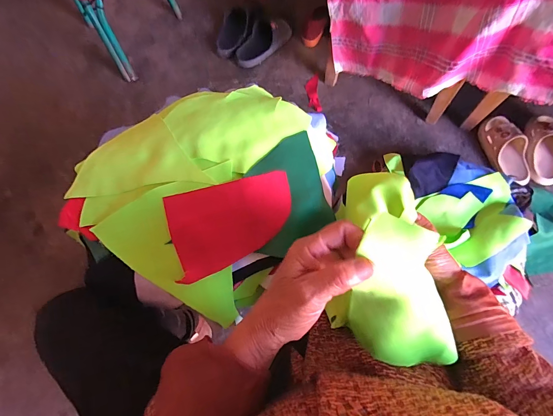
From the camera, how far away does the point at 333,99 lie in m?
1.043

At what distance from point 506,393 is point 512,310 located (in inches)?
21.74

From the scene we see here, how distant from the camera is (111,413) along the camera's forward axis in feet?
1.278

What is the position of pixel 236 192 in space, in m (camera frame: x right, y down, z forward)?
(-0.049, -0.019, 0.386)

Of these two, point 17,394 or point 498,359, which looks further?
point 17,394

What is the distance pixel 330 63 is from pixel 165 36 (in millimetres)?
625

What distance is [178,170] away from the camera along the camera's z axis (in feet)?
1.294

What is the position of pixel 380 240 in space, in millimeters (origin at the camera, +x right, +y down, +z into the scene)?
(83, 26, 253)

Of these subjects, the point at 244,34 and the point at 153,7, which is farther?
the point at 153,7

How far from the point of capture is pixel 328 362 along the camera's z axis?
36.7 centimetres

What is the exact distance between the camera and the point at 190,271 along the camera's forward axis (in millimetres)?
374

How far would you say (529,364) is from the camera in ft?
1.023

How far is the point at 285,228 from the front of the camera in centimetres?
39.5

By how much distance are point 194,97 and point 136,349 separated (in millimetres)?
372

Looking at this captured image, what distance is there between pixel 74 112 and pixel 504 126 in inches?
53.73

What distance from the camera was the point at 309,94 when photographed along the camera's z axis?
1058 mm

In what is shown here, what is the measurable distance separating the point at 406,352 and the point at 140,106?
1.095 m

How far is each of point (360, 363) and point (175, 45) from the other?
1184 mm

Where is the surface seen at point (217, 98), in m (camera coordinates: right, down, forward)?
(-0.087, -0.160, 0.460)

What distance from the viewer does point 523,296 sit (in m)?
0.764

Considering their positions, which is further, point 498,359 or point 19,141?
point 19,141

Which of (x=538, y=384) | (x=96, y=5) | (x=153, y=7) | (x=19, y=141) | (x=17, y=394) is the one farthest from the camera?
(x=153, y=7)

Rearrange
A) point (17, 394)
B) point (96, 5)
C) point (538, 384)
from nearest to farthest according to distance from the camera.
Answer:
1. point (538, 384)
2. point (17, 394)
3. point (96, 5)
